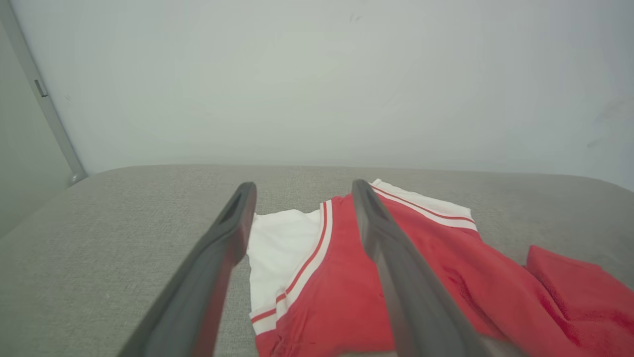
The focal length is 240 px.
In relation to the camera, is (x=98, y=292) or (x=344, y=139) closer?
(x=98, y=292)

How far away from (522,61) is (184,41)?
730mm

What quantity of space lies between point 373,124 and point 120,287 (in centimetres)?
52.9

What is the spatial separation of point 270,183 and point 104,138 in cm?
47.4

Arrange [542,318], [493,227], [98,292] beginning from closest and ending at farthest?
[542,318] → [98,292] → [493,227]

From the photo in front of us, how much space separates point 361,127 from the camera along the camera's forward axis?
22.86 inches

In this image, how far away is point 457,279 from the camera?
21.3cm

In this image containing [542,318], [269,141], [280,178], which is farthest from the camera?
[269,141]

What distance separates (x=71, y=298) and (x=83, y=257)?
0.053 metres

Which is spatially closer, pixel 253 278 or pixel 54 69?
pixel 253 278

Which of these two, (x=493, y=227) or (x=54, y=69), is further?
(x=54, y=69)

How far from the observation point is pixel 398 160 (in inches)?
24.84

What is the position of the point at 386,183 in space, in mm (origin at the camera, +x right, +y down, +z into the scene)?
(113, 19, 388)

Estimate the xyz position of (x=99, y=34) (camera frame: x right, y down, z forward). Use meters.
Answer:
(-0.424, -0.269, 0.456)

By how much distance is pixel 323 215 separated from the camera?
0.301 m

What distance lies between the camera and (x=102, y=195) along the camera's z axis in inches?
13.53

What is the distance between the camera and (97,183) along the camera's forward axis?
14.88 inches

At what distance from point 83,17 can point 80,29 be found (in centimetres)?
2.5

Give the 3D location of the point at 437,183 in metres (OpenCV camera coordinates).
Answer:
(0.210, 0.021, 0.415)

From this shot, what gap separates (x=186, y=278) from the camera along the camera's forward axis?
61 mm

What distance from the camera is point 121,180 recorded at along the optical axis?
0.384 meters

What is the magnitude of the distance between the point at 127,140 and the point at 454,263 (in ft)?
2.268

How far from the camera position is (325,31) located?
47.9cm
